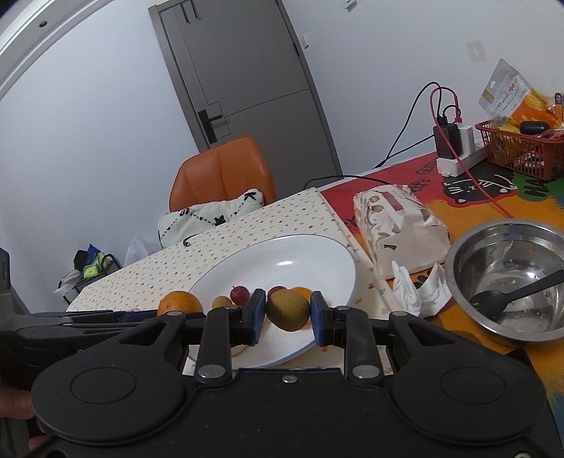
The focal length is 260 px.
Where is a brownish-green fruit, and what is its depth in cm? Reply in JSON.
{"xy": [286, 305], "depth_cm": 12.4}
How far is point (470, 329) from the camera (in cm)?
17.8
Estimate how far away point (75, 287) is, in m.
1.572
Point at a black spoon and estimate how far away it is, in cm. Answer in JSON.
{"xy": [490, 304], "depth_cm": 17.3}
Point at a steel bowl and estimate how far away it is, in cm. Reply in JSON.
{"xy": [506, 255], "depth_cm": 18.9}
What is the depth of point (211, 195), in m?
1.032
